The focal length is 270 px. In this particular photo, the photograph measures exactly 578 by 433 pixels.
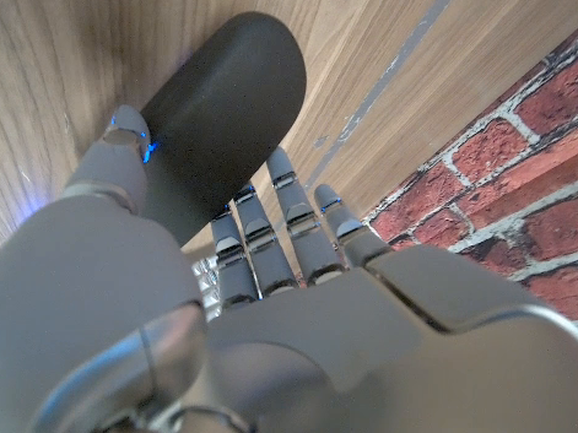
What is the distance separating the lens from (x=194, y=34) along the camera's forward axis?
6.11 inches

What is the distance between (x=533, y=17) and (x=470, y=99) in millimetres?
97

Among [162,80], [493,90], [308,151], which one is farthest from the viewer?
[493,90]

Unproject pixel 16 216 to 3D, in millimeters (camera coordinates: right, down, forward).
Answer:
(-216, 0, 185)

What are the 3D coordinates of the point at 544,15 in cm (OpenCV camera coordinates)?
(25.0, -18.5, 32.5)

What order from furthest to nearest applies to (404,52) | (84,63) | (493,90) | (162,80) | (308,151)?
(493,90) > (308,151) > (404,52) > (162,80) > (84,63)

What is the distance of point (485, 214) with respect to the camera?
0.49 m

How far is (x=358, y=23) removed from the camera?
8.36 inches

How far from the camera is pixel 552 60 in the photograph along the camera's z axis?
0.40 meters

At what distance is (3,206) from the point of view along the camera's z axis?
17.3cm

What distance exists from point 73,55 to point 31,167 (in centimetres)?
8.4

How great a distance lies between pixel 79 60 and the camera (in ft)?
0.43

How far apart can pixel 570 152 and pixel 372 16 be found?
35.8cm

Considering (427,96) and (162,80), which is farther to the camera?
(427,96)

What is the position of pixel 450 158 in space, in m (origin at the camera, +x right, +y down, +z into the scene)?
(0.263, -0.087, 0.509)

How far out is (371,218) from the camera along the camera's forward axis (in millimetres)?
642

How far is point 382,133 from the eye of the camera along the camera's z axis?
14.40 inches

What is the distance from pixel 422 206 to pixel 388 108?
28.7 cm

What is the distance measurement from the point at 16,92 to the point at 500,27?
1.319 feet

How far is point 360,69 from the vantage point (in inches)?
9.93

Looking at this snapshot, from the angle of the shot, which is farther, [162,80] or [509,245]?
[509,245]

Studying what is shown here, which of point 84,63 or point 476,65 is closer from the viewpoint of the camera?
point 84,63

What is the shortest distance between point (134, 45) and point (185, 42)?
0.03m
